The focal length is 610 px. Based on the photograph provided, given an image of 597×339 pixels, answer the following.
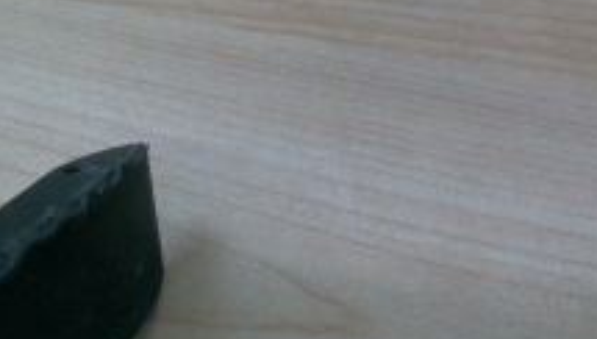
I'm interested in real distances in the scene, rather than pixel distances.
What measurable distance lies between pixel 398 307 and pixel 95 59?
0.074 meters

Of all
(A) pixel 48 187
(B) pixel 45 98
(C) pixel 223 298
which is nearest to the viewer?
(A) pixel 48 187

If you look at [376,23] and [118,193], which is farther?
[376,23]

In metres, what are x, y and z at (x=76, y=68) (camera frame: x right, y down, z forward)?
(-0.041, -0.019, 0.122)

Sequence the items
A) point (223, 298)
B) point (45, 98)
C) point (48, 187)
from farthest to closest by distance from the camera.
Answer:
point (45, 98), point (223, 298), point (48, 187)

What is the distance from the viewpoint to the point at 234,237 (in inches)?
4.06

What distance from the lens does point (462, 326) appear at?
9.1 centimetres

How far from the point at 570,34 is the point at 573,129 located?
0.020m

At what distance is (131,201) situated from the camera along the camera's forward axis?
0.083 meters

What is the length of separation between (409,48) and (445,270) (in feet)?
0.140

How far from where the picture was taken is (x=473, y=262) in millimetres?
95

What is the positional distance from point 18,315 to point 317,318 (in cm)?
4.4

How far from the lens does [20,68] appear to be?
12.4cm

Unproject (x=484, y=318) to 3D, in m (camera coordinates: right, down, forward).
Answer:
(0.029, 0.023, 0.091)

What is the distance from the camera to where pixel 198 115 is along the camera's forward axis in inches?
4.46

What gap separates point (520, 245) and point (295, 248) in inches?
1.44

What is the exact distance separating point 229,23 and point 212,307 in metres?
0.054

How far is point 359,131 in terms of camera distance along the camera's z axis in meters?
0.107

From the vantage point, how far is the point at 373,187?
0.102 metres

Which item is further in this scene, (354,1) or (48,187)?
(354,1)

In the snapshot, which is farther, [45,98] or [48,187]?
[45,98]

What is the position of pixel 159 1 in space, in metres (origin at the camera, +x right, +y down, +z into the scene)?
(-0.027, -0.034, 0.125)

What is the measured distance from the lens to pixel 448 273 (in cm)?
9.5
